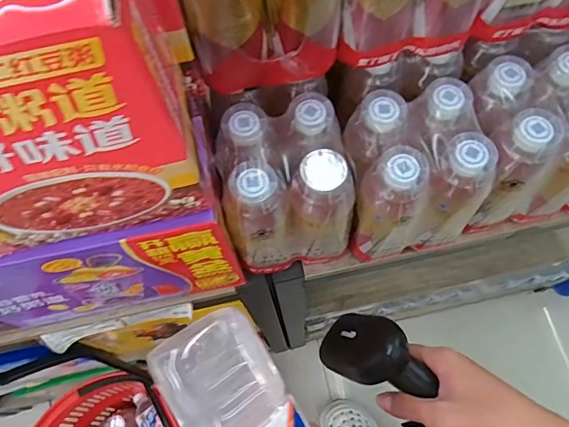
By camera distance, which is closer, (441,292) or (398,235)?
(398,235)

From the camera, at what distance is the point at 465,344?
5.531 feet

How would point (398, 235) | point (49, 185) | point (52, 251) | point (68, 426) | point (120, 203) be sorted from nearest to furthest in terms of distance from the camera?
point (49, 185)
point (120, 203)
point (52, 251)
point (398, 235)
point (68, 426)

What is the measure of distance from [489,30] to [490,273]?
0.656 metres

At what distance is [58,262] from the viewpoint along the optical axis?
1.292ft

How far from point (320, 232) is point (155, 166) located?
222 mm

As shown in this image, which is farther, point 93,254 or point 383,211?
point 383,211

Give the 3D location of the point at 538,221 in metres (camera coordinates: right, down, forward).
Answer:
(0.320, 0.010, 0.572)

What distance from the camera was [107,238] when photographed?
1.238ft

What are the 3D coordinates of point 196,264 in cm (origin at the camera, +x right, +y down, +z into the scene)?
(-9.0, 5.2, 46.4)

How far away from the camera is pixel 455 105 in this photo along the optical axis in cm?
43.6

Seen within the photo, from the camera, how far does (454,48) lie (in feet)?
1.465

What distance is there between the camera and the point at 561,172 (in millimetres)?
465

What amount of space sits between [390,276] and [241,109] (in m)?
0.586

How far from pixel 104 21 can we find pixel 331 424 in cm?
129.6

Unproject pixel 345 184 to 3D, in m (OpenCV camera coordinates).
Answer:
(0.057, -0.027, 0.421)

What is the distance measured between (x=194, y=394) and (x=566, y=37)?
1.689 feet

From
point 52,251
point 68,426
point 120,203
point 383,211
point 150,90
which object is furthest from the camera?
point 68,426

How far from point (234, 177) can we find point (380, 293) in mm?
605

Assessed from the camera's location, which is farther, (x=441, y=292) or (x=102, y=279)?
(x=441, y=292)

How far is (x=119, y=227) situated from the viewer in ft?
1.205

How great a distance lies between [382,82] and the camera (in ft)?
1.615

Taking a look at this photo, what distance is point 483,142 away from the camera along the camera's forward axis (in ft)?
1.364
